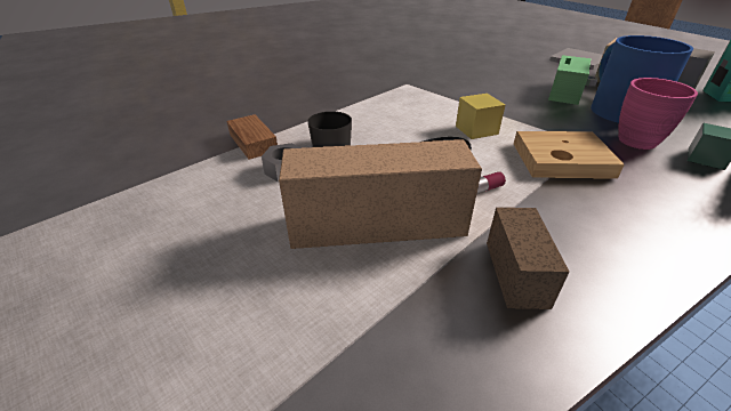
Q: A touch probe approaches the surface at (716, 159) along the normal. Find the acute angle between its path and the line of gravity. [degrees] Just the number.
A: 90
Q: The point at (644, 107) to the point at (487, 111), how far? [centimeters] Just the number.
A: 15.9
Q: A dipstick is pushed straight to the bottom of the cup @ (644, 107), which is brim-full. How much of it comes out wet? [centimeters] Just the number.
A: 6.2
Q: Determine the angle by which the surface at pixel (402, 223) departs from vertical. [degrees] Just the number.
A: 0
